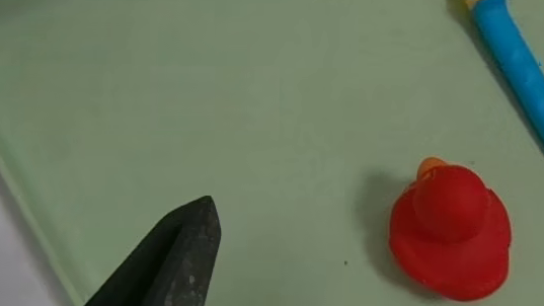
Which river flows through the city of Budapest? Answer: The Danube
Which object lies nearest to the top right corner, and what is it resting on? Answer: A blue, rod-shaped object with a yellowish end is resting on the flat surface.
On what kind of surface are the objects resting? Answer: They are resting on a smooth, pale green surface.
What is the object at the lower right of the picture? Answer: It appears to be a small red rubber duck with an orange beak.
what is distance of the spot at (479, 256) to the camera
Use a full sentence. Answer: Along the camera's viewing axis, the spot at (479, 256) is 22.3 centimetres out.
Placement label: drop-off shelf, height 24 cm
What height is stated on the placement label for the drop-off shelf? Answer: The label states a height of 24 cm.
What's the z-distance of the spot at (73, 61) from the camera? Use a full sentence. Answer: The photo places the spot at (73, 61) at a depth of 26.8 centimetres.
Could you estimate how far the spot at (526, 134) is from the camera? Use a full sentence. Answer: The distance between the camera and the spot at (526, 134) comes out to 26.2 centimetres.
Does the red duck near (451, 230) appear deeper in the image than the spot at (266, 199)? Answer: no
